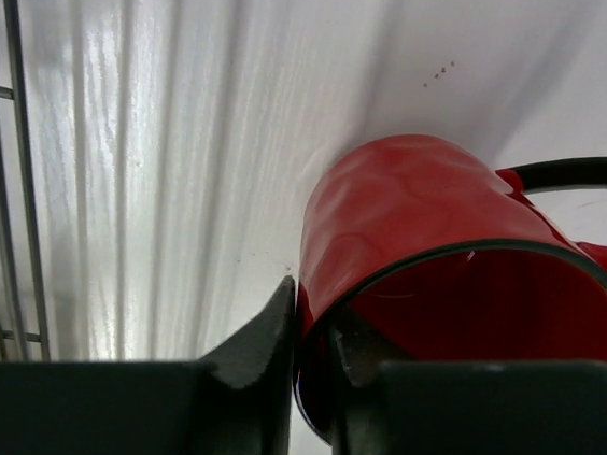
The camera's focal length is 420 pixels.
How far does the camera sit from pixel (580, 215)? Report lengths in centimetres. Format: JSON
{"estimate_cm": 19.5}
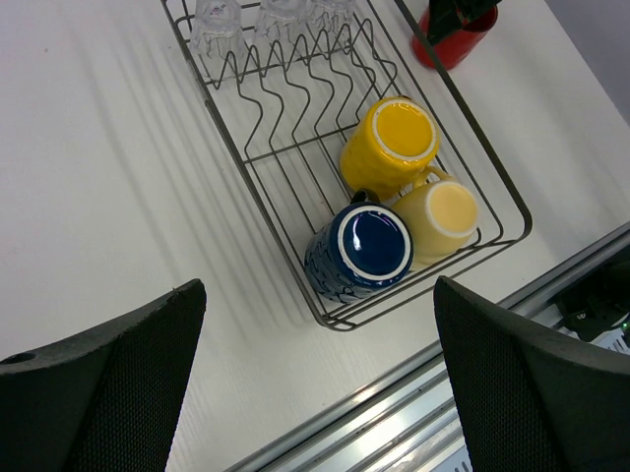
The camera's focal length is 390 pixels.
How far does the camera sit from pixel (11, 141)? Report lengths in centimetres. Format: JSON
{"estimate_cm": 39.6}
